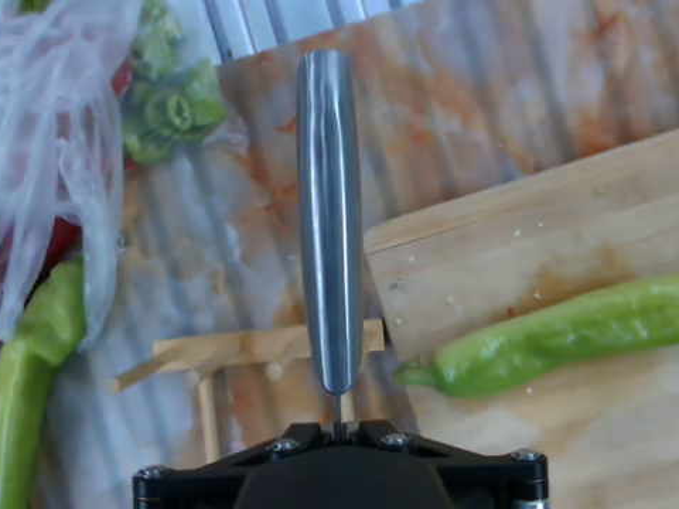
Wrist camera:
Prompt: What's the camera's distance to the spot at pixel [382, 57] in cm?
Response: 43.7 centimeters.

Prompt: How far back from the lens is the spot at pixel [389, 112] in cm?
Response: 43.7 centimeters.

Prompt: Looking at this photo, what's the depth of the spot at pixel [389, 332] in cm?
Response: 42.3 centimeters.

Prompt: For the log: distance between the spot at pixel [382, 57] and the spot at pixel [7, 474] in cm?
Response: 37.4 centimeters.

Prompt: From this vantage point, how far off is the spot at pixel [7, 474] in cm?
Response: 42.3 centimeters.

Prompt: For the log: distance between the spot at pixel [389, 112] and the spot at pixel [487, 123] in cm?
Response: 6.6 centimeters.

